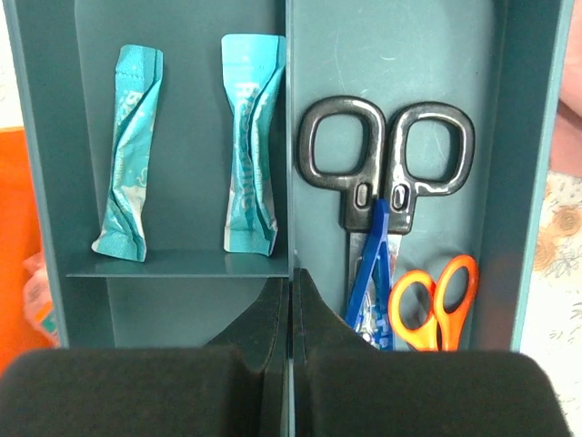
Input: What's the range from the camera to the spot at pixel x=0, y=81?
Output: The camera is 39.6 cm from the spot at pixel x=0, y=81.
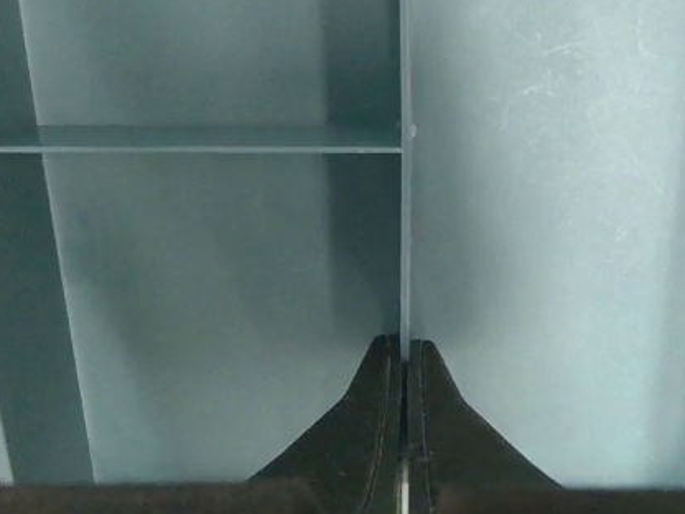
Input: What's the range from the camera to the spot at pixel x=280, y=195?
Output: The camera is 14.3 cm from the spot at pixel x=280, y=195.
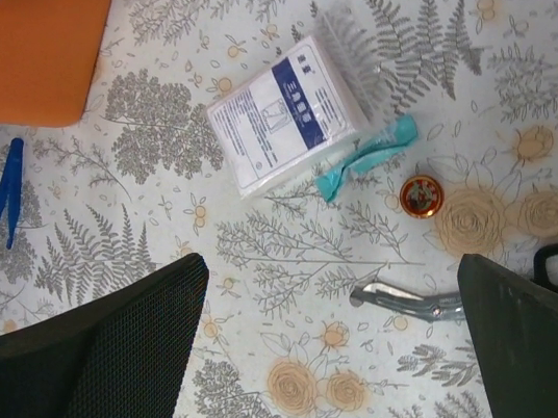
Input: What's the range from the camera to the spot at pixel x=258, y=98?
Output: The camera is 29.0 cm from the spot at pixel x=258, y=98.
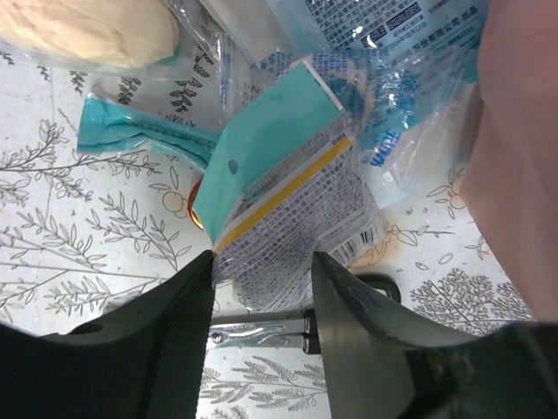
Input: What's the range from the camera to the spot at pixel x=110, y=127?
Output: The camera is 14.5 cm from the spot at pixel x=110, y=127.
